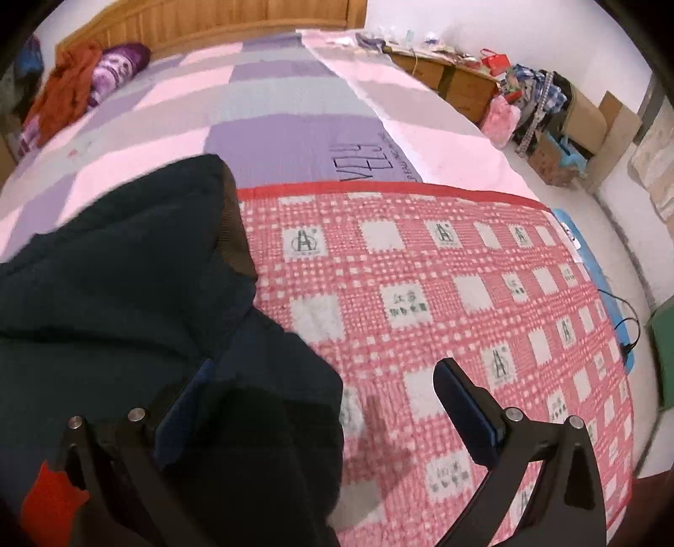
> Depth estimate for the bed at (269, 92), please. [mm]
Approximately 493 mm.
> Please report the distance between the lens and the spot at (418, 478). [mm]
Approximately 165 mm.
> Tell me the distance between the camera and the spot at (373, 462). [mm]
Approximately 172 mm.
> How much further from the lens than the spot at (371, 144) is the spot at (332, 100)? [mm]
Approximately 89 mm.
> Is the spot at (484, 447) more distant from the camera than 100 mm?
No.
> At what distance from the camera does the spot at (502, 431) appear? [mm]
Approximately 60 mm.
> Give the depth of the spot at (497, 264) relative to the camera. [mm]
Approximately 291 mm.
